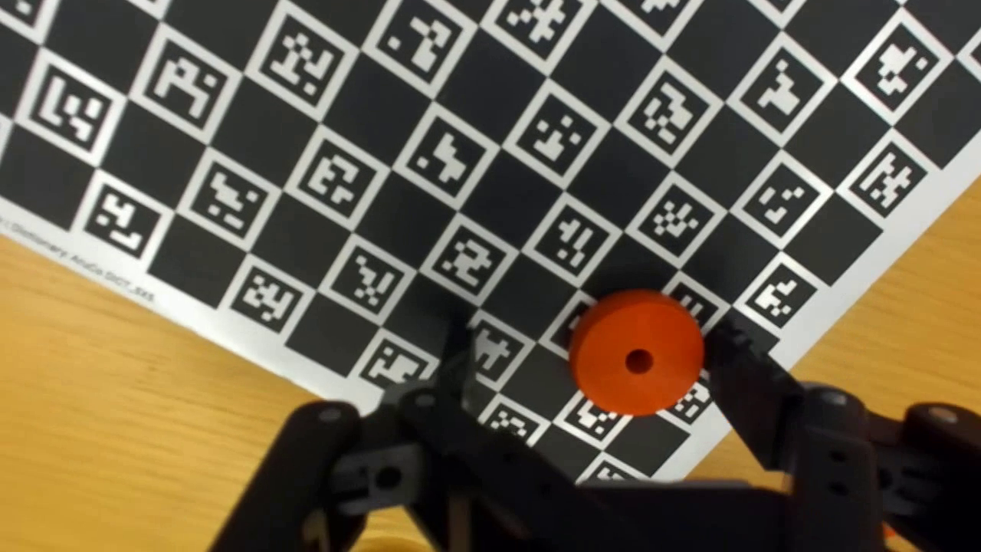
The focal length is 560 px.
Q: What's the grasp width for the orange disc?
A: Best guess: 3.6 centimeters.
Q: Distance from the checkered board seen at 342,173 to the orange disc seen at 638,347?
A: It comes to 9.1 centimeters.
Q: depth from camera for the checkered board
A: Maybe 14.3 centimeters.
